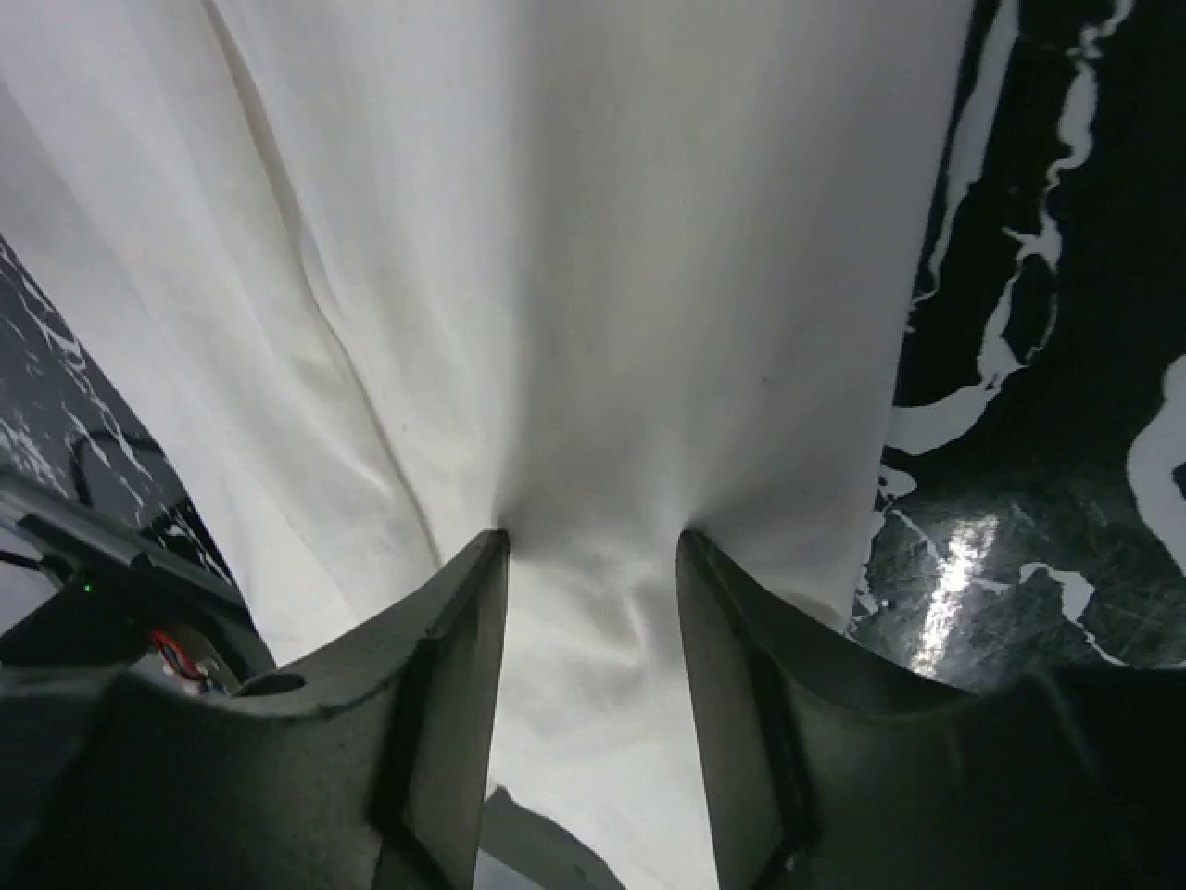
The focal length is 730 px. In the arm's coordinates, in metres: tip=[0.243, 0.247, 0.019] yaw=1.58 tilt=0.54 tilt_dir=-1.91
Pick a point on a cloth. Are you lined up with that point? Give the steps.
Cloth: pixel (556, 279)
Going straight down, the gripper lands at: (604, 531)
Offset right in the picture ≈ -0.010 m
Offset up in the picture ≈ 0.054 m
Picture right, in the arm's axes = (cos(yaw), sin(yaw)) = (cos(1.58), sin(1.58)) = (-0.009, 1.000)
Picture up, in the arm's axes = (-sin(yaw), cos(yaw)) = (-1.000, -0.009)
Move = offset right · picture right + offset up · picture up = -0.010 · (-0.009, 1.000) + 0.054 · (-1.000, -0.009) = (-0.054, -0.010) m
Goal = tip + move = (0.243, 0.247) + (-0.054, -0.010) = (0.189, 0.237) m
Length of the move = √((-0.054)² + (-0.010)²) = 0.055 m
Lined up (within 0.02 m)? 0.055 ≥ 0.02, so no
